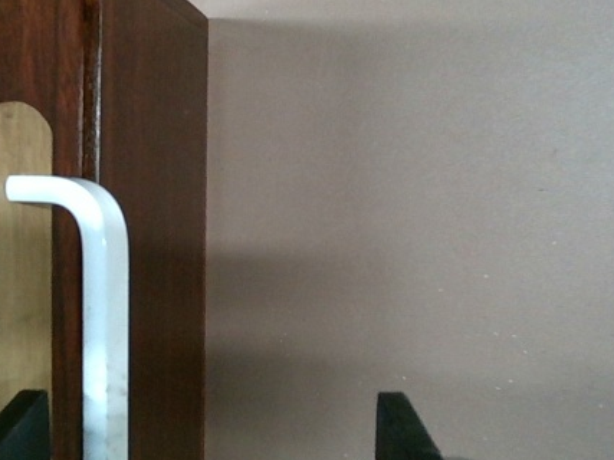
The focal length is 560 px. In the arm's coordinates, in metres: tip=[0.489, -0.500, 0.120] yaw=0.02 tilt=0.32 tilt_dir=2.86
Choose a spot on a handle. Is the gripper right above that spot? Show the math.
Handle: pixel (107, 348)
Spot straight below the gripper: (303, 331)
Gap right in the picture ≈ -0.019 m
Gap up in the picture ≈ 0.026 m (measured parallel to the ground, though from here the point appears below the landing spot)
Picture right, in the arm's axes = (cos(yaw), sin(yaw)) = (cos(0.02), sin(0.02)) = (1.000, 0.020)
Picture up, in the arm's axes = (-sin(yaw), cos(yaw)) = (-0.020, 1.000)
Move = gap right × picture right + gap up × picture up = -0.019 × (1.000, 0.020) + 0.026 × (-0.020, 1.000) = (-0.020, 0.026) m
New position = tip + move = (0.489, -0.500) + (-0.020, 0.026) = (0.469, -0.474) m
Length of the move = √((-0.020)² + 0.026²) = 0.033 m
Lined up (within 0.02 m)? 0.033 ≥ 0.02, so no
